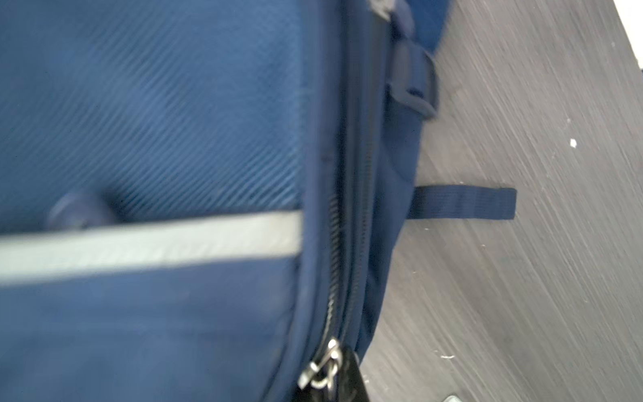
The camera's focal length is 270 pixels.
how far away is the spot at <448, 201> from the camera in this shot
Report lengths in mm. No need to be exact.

It's about 212mm away.

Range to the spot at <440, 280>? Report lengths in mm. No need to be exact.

214mm or so.

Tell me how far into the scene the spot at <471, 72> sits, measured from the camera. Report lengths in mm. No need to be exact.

About 218mm from the camera.

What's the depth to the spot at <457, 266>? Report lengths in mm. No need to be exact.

Looks like 217mm.

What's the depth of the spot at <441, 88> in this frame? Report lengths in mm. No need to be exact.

It's roughly 213mm from the lens.

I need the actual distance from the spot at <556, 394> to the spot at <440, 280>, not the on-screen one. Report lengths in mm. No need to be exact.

It's about 162mm.

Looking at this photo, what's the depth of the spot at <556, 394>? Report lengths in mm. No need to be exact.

Roughly 238mm from the viewpoint.

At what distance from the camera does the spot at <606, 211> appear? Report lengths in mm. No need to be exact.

Close to 247mm.

